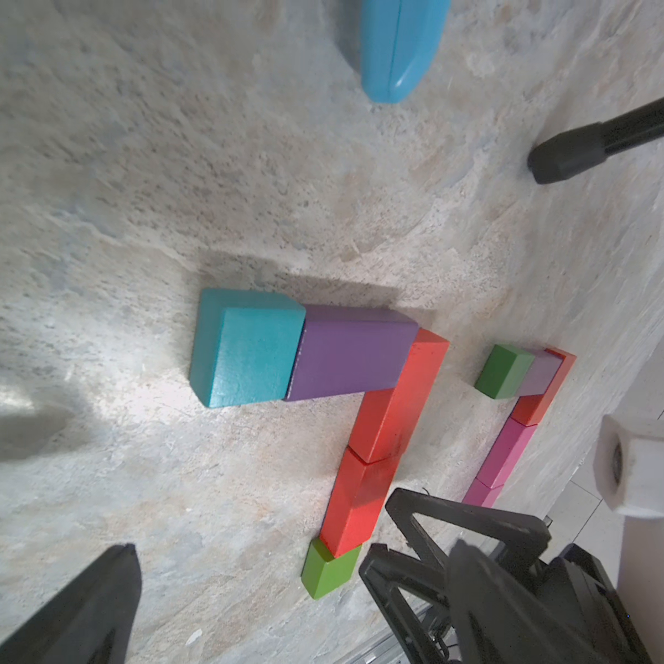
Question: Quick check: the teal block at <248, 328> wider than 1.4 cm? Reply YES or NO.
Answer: YES

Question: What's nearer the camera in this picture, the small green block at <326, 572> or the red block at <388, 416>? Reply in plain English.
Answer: Between the small green block at <326, 572> and the red block at <388, 416>, the one that comes first in depth is the red block.

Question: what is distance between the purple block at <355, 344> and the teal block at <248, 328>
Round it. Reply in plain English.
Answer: The straight-line distance between the purple block at <355, 344> and the teal block at <248, 328> is 4 cm.

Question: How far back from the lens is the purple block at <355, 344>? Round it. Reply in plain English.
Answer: From the lens, the purple block at <355, 344> is about 13 cm away.

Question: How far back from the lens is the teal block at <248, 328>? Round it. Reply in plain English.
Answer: Looking through the camera, the teal block at <248, 328> is about 10 cm away.

